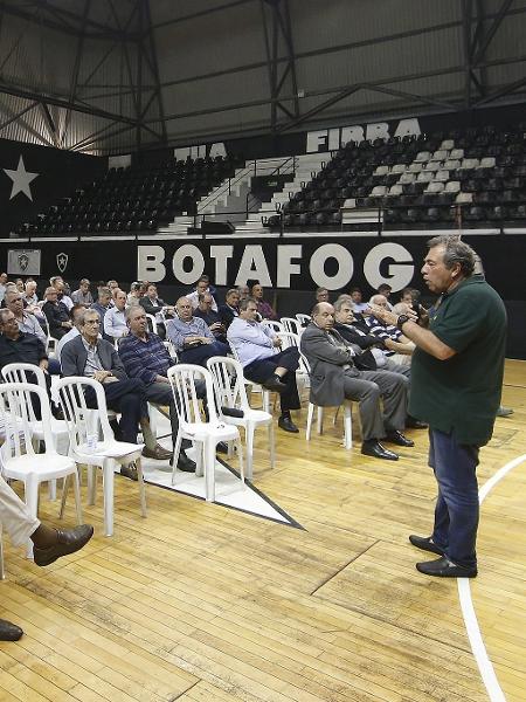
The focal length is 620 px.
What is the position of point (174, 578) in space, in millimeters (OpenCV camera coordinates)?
(-397, 1024, 2791)

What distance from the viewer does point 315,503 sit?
3.72m

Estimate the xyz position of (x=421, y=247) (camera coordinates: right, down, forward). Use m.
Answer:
(2.47, -1.62, 9.68)

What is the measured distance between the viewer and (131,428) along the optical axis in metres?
4.01

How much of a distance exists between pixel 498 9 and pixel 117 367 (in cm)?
1138

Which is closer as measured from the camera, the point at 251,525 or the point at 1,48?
the point at 251,525

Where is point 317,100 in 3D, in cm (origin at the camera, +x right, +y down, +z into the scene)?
(127, -585, 1445)

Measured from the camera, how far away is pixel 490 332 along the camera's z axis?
2.52m

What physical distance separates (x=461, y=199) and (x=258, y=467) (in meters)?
7.60

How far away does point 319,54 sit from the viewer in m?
14.1

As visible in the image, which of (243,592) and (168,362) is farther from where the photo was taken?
(168,362)

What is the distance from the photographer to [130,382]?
13.2 feet

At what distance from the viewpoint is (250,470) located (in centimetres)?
418

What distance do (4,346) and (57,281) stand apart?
450 centimetres

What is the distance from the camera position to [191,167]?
16.2 m

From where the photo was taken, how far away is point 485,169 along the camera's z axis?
35.6 feet

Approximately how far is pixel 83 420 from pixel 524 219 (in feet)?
24.9

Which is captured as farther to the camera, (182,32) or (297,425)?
(182,32)

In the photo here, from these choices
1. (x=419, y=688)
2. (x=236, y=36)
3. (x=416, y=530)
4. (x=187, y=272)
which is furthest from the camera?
(x=236, y=36)

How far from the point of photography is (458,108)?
12602 millimetres

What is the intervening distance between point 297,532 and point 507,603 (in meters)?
1.08

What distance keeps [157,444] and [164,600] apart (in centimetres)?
204

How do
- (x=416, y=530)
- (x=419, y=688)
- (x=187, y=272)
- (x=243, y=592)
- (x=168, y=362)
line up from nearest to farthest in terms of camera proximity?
1. (x=419, y=688)
2. (x=243, y=592)
3. (x=416, y=530)
4. (x=168, y=362)
5. (x=187, y=272)
